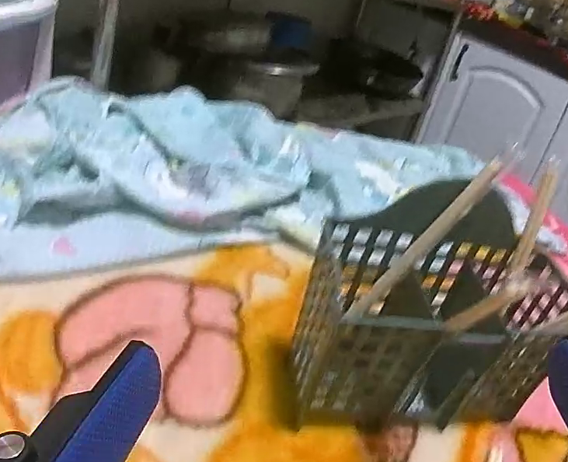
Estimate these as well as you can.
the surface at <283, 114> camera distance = 102 centimeters.
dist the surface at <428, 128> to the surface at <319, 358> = 145 centimeters.
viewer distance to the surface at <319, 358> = 26 centimeters.
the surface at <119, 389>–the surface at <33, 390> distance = 22 centimeters.
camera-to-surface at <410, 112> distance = 144 centimeters.
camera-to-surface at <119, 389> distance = 10 centimeters.
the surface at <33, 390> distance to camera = 27 centimeters.
